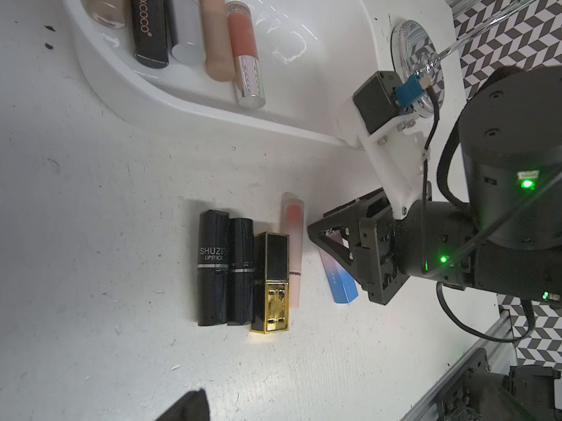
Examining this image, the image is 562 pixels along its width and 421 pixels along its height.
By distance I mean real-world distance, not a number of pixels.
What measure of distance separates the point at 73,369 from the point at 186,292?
69mm

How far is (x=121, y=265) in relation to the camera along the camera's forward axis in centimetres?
20.0

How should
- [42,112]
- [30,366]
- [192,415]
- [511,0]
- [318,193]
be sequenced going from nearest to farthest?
1. [192,415]
2. [30,366]
3. [42,112]
4. [318,193]
5. [511,0]

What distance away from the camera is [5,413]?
0.529ft

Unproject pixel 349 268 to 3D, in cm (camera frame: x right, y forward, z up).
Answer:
(6.0, 23.4, -4.6)

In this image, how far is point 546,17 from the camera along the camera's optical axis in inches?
21.88

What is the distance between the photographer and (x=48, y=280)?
18.1cm

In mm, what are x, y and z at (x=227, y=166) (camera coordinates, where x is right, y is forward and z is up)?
(-41, 257, 34)

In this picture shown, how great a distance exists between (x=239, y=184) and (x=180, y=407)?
7.43 inches

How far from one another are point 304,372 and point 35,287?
0.662ft

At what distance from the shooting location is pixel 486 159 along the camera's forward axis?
10.6cm

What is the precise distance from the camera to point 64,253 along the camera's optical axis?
7.37 inches

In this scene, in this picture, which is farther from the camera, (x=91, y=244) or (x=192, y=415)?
(x=91, y=244)

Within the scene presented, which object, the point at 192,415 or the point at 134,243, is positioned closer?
the point at 192,415

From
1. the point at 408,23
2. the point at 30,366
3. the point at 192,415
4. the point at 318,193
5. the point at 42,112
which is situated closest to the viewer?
the point at 192,415

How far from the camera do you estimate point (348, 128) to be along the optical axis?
0.212 meters

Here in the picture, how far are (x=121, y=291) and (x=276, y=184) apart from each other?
0.482ft

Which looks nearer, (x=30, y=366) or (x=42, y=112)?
(x=30, y=366)

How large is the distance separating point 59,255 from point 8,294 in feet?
0.085

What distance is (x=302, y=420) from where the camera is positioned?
24.9 cm

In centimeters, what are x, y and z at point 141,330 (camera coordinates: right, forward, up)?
(-8.8, 19.8, -7.4)

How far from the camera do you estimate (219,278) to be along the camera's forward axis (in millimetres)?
217

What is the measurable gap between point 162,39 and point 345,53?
19.3 cm
